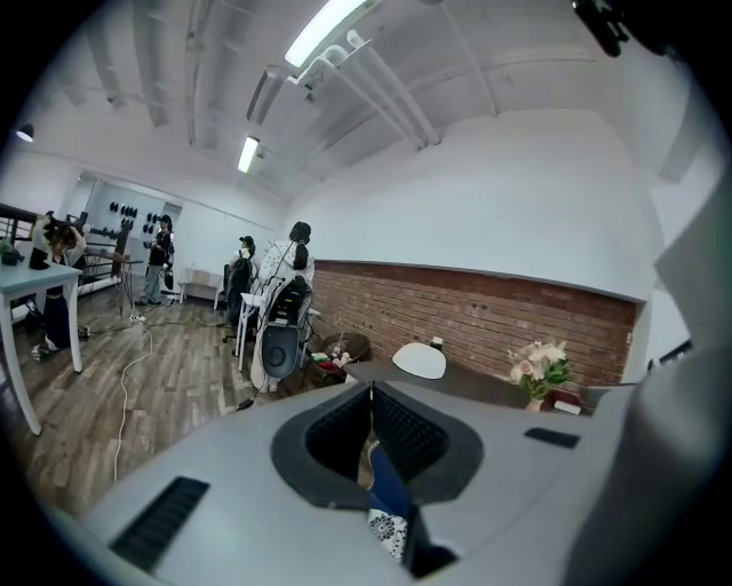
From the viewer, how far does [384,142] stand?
179.9cm

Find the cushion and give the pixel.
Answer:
(387, 533)

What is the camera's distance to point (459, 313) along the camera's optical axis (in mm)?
1181

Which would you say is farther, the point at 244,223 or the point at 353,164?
the point at 244,223

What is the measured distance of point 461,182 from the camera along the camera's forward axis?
1.153 meters

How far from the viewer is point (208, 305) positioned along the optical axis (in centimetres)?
287.6

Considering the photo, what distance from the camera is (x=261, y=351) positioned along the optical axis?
1214mm

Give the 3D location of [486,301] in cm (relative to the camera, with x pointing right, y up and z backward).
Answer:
(81.4, -4.5, -106.1)

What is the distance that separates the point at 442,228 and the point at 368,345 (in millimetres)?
1228

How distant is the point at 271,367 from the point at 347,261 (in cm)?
133.5

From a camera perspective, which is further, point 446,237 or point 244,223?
point 244,223

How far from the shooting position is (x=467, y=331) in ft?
3.668

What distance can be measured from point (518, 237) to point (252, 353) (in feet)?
9.241

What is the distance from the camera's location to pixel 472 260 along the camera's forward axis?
3.447 feet

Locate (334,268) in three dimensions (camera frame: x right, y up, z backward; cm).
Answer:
(-46.5, 36.2, -230.2)

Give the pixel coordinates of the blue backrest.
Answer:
(389, 486)

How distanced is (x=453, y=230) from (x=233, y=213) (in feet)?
14.182

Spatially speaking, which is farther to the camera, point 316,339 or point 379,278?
point 316,339

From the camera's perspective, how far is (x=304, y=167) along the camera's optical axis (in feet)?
8.697
